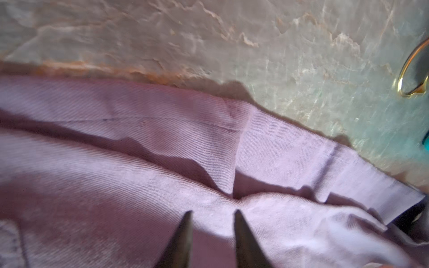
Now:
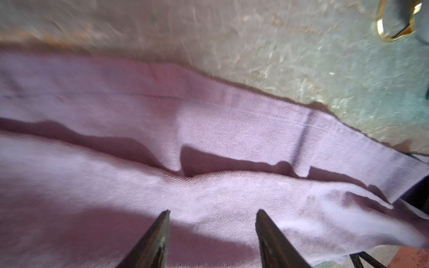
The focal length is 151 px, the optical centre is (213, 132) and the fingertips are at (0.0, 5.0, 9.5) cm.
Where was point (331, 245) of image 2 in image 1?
[332, 261]
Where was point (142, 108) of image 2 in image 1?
[208, 135]
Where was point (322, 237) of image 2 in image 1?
[325, 253]
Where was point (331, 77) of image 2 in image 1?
[356, 121]
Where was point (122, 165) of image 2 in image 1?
[186, 184]
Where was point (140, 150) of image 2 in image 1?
[198, 171]
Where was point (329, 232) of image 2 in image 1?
[331, 249]
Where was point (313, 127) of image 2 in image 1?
[338, 159]
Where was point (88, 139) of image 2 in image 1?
[158, 158]
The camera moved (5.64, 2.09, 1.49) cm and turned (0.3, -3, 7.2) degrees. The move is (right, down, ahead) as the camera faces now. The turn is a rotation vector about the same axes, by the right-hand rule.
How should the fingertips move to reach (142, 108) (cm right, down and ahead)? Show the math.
In image 1: (208, 135)
Lens distortion: small
Without the rotation = (208, 135) rotated by (-0.3, 3, -7.2) degrees = (216, 136)
Shift in x = 216 - 142 = 74 px
Pixels from centre = 216 - 213 = 3 px
Depth = (focal length × move right - pixels from centre × move ahead) / shift = (151 × 5.64 - 3 × 1.49) / 74 = (851.64 - 4.47) / 74 = 847.17 / 74 = 11.4 cm
Right of the camera = (x - centre x) × depth / focal length = (142 - 213) × 11.4 / 151 = -5.4 cm
Down from the camera = (y - centre y) × depth / focal length = (108 - 132) × 11.4 / 151 = -1.8 cm
From the fingertips = (right, down, depth) - fingertips = (-5.4, -1.8, 11.4) - (0.0, 5.0, 9.5) = (-5.4, -6.8, 1.9) cm
Between the fingers? no
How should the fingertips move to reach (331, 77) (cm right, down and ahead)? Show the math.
In image 1: (356, 121)
Lens distortion: small
Without the rotation = (356, 121) rotated by (-0.3, 3, -7.2) degrees = (369, 102)
Shift in x = 369 - 331 = 38 px
Pixels from centre = 369 - 213 = 156 px
Depth = (focal length × move right - pixels from centre × move ahead) / shift = (151 × 5.64 - 156 × 1.49) / 38 = (851.64 - 232.44) / 38 = 619.2 / 38 = 16.3 cm
Right of the camera ≈ 12.9 cm
Down from the camera ≈ -5.7 cm
From the fingertips = (right, down, depth) - fingertips = (12.9, -5.7, 16.3) - (0.0, 5.0, 9.5) = (12.9, -10.7, 6.8) cm
Between the fingers? no
